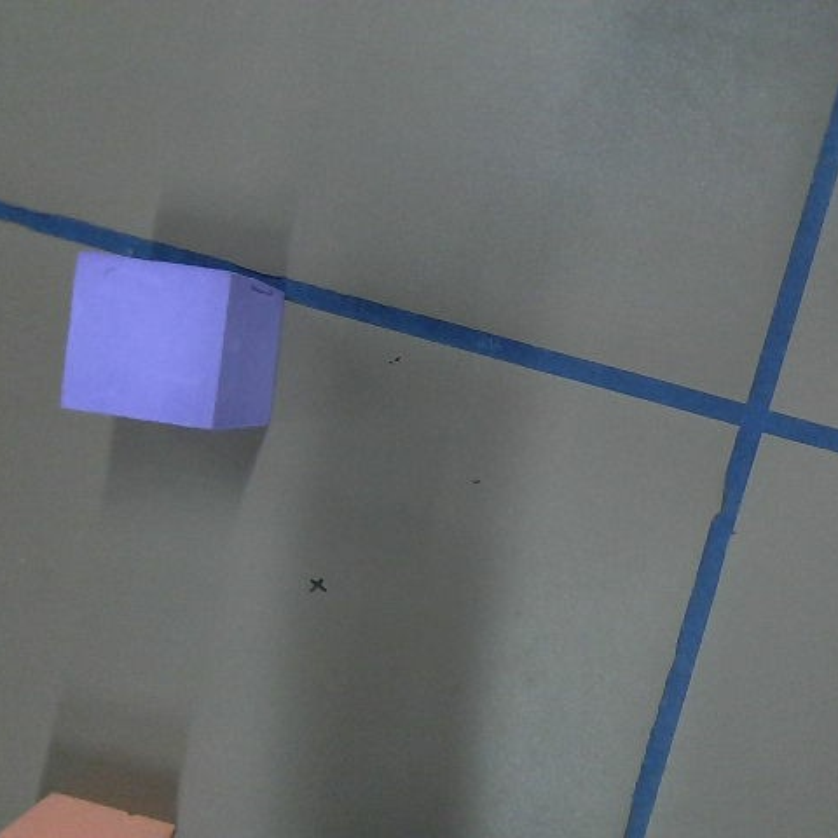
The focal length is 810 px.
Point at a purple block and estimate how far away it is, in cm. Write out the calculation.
Pixel: (170, 341)
Edges: (71, 329), (276, 359)
Size in the image = sqrt((276 - 71)**2 + (359 - 329)**2) = 207 px
True size ~ 7.9 cm
Distance = focal length * true size / size in the image = 810 * 7.9 / 207 = 30.9 cm
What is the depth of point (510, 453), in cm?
35.6
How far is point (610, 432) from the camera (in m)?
0.35
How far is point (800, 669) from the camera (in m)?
0.35
